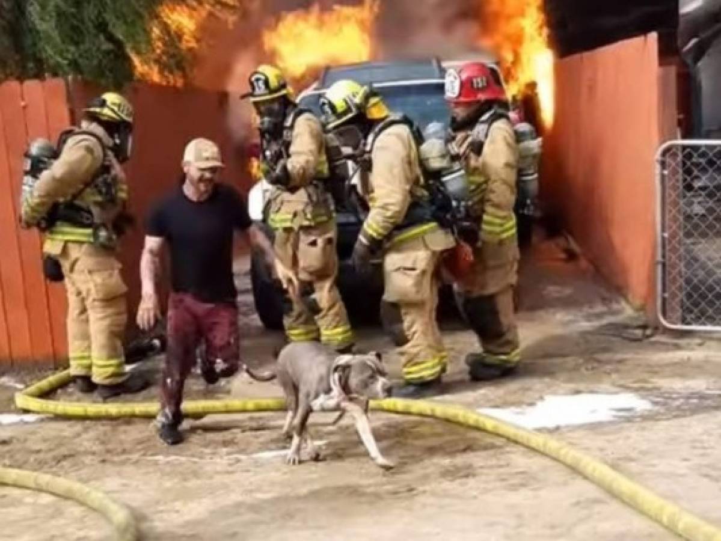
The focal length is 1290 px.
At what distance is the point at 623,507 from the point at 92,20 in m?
6.07

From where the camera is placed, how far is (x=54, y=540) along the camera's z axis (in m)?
5.46

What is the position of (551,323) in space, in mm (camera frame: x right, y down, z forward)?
(1430, 399, 9672)

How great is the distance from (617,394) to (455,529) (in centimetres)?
244

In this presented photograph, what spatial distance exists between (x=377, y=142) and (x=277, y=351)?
92.0 inches

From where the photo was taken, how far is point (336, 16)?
72.2 feet

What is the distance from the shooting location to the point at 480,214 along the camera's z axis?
25.5 feet

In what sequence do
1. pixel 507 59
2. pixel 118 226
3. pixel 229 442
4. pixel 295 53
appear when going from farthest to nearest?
1. pixel 295 53
2. pixel 507 59
3. pixel 118 226
4. pixel 229 442

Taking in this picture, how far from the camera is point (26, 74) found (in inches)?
386

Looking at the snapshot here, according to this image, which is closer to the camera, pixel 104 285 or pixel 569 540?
pixel 569 540

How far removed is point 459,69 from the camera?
7.78 meters

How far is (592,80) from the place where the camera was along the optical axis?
11602mm

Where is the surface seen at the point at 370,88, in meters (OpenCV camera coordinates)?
(0.06, -1.10, 7.77)

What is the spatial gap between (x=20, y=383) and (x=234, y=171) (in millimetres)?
7466

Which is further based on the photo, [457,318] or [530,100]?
[530,100]

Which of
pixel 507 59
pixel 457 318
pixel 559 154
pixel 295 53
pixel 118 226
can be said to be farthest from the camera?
pixel 295 53

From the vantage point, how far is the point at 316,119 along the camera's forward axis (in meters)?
8.09

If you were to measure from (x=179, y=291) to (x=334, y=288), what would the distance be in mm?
1750

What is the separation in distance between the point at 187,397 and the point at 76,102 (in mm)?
2214

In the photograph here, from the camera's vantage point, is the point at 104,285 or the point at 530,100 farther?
the point at 530,100

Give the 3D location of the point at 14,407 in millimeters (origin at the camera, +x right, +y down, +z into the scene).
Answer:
(-2172, 863, 8102)

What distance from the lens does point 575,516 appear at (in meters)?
5.31

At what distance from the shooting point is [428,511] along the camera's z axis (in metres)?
5.46
